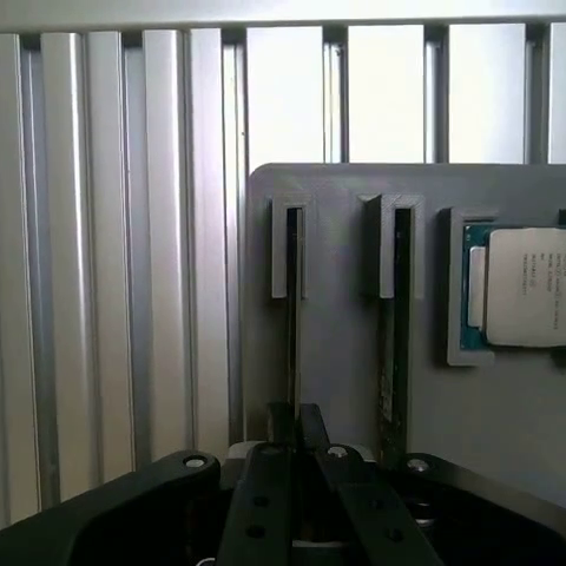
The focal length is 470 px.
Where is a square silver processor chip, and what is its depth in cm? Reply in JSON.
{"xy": [539, 294], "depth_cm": 16.2}
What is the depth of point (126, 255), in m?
0.186
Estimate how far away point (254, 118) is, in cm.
18.2
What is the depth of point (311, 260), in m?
0.176
